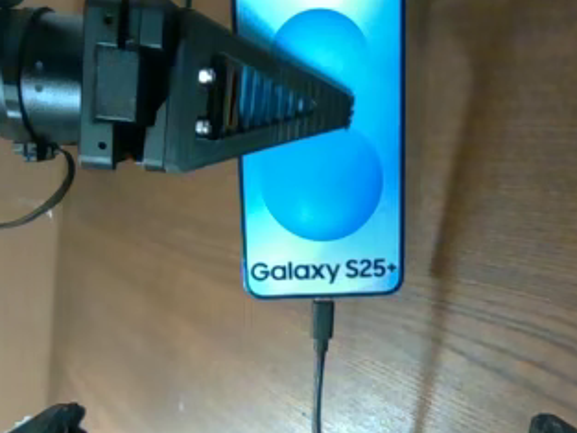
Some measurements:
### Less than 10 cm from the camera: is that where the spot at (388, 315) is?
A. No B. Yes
A.

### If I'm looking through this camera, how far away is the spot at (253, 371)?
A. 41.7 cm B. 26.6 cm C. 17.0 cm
A.

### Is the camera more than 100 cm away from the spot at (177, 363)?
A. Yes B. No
B.

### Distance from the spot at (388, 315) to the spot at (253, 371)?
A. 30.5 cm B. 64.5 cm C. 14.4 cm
C.

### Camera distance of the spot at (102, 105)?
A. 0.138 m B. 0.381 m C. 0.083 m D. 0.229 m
D.

